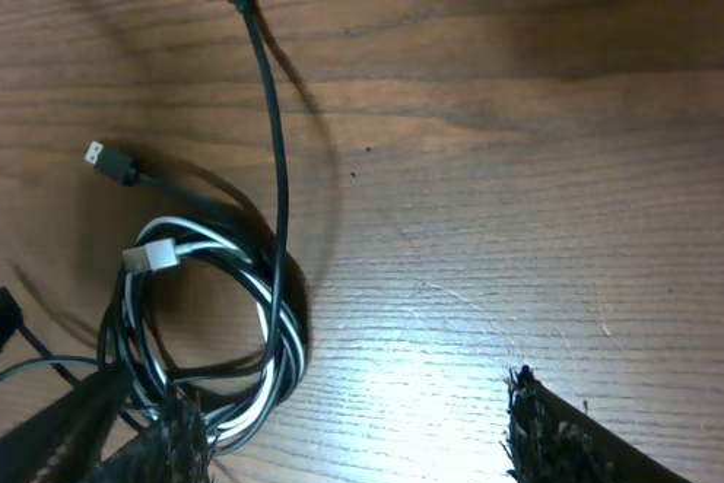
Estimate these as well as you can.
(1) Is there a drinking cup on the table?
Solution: No, there isn't.
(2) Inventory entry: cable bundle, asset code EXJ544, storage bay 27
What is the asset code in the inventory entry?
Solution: EXJ544
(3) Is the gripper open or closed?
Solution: The gripper is open, with its fingers apart.
(4) How far ahead of the fingertips is the coil at (212, 315), measured along the gripper's pointing direction? Tell me briefly.
Solution: Estimated 15.0 centimeters.
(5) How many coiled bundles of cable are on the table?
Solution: One
